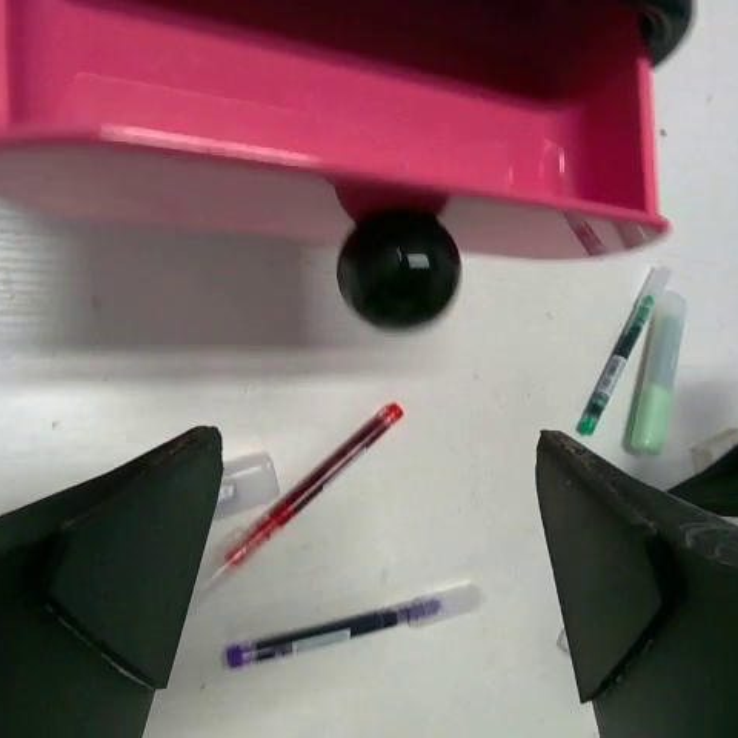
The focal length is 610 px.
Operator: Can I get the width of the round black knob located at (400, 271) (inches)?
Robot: 1.2 inches.
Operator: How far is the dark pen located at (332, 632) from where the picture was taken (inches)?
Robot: 11.6 inches.
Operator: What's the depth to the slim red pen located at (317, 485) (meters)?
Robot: 0.296 meters.
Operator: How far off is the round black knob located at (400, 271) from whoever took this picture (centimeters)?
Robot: 13.9 centimeters.
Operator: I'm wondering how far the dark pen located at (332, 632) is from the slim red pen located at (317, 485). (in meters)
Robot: 0.073 meters.
